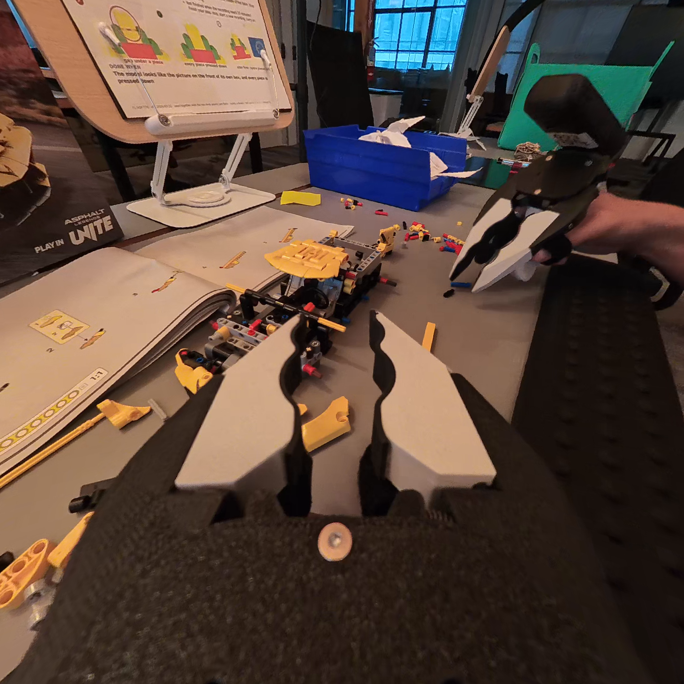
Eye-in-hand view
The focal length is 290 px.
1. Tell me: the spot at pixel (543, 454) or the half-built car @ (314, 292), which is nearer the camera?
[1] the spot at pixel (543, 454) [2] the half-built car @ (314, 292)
[1]
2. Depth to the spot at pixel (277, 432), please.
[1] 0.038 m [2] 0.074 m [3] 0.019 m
[2]
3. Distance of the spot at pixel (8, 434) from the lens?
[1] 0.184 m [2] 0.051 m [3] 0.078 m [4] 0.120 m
[1]
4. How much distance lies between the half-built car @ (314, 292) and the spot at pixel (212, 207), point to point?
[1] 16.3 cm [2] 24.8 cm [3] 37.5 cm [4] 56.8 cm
[3]
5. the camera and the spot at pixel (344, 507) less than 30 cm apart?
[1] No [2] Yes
[2]
